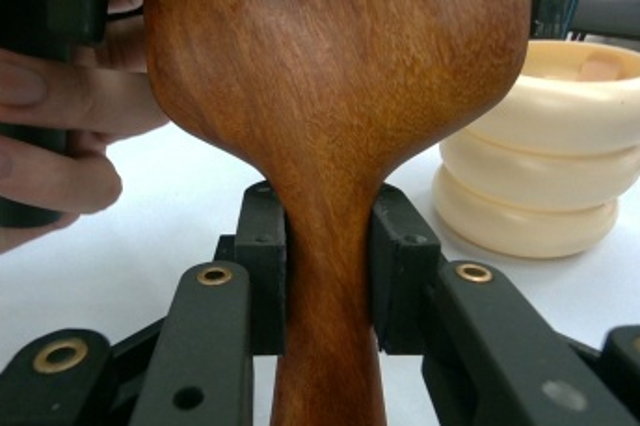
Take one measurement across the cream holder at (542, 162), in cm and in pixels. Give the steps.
True span ≈ 12.9 cm
Opposite edges: (493, 249), (600, 44)
Apparent span = √((600 - 493)² + (249 - 44)²) = 231 px
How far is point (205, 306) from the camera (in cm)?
6.3
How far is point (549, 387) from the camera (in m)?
0.047
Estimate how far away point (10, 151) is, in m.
0.108
